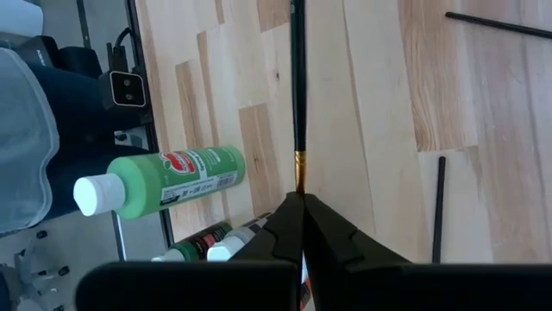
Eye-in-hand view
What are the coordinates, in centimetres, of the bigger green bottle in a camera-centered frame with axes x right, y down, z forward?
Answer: (-9.6, 1.9, 21.3)
